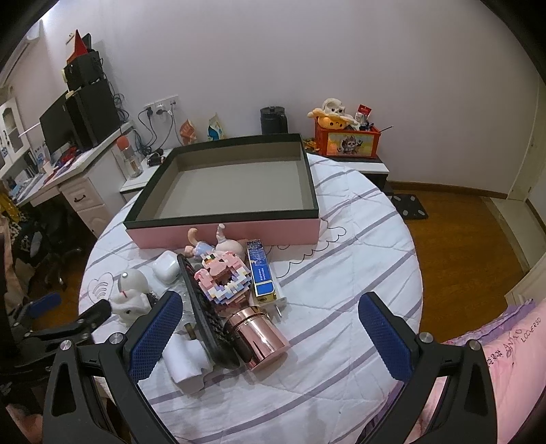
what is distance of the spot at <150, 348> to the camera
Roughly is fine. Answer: 3 inches
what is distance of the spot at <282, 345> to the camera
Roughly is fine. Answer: 7 inches
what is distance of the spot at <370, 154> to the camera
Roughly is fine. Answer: 39 inches
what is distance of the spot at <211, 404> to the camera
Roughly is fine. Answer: 6 inches
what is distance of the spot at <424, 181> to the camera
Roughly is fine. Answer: 53 inches
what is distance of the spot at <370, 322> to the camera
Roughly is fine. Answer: 4 inches
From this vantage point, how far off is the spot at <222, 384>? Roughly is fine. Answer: 7 inches
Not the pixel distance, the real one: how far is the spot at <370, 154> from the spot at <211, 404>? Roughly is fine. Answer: 47 inches
